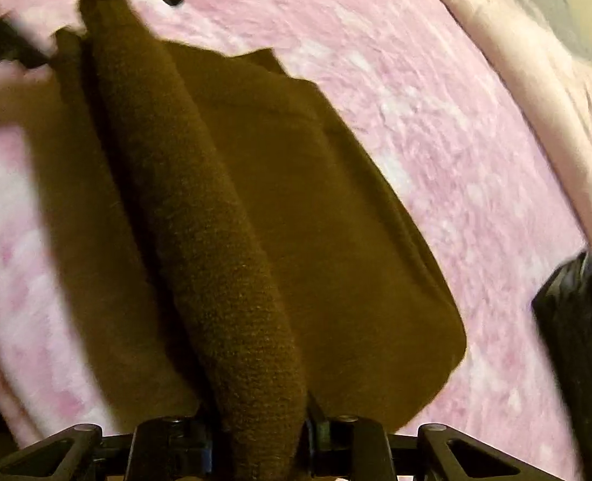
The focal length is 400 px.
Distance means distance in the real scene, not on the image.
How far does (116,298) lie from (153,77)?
9.3 cm

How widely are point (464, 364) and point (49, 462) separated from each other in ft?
1.03

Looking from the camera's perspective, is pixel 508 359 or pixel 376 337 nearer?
pixel 376 337

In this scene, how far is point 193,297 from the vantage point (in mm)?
107

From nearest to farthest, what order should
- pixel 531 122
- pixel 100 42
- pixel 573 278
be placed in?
pixel 100 42 → pixel 573 278 → pixel 531 122

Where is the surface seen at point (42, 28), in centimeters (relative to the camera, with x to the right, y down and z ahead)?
(-16.2, -15.5, 20.5)

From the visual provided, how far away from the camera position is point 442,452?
74 mm

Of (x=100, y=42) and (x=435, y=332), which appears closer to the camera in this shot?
(x=100, y=42)

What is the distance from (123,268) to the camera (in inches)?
6.40

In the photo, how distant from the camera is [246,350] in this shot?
0.333ft

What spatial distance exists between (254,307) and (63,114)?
170mm

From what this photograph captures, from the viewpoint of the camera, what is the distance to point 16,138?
0.553 feet

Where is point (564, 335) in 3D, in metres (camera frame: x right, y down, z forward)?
(0.374, 0.109, 0.448)

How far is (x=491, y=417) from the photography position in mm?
301

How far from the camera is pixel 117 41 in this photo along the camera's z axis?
0.448ft

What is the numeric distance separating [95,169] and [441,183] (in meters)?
0.35

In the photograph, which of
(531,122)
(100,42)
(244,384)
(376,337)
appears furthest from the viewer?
(531,122)

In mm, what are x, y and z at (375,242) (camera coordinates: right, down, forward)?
(47, 0, 236)

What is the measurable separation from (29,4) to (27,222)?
0.19 meters

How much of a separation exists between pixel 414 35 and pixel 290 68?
0.41 m

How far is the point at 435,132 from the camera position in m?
0.46

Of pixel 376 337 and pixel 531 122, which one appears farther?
pixel 531 122

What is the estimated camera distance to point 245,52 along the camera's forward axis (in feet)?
1.00
